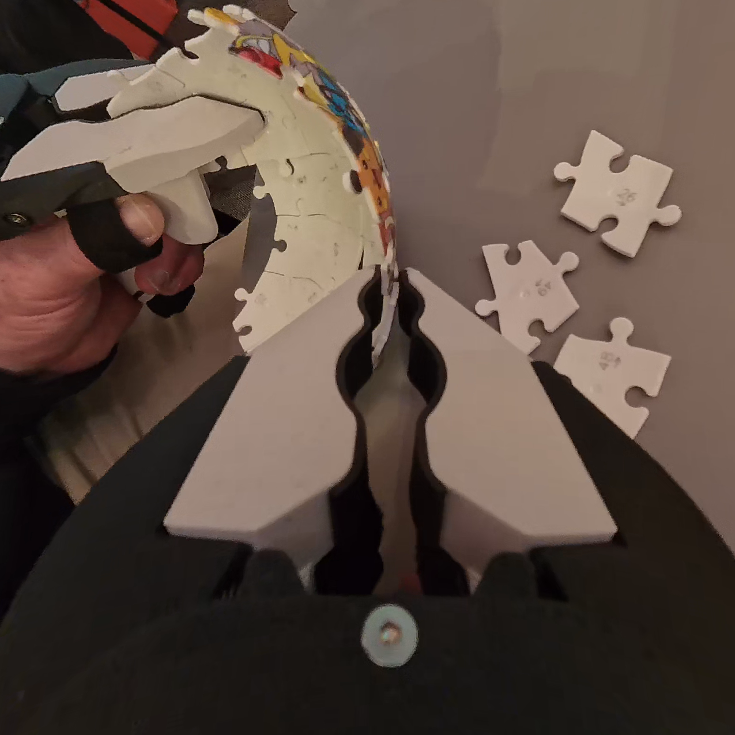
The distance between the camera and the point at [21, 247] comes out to 0.20 metres.
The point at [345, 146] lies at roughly 0.12 metres from the camera.
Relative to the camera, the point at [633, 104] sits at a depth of 0.13 metres.
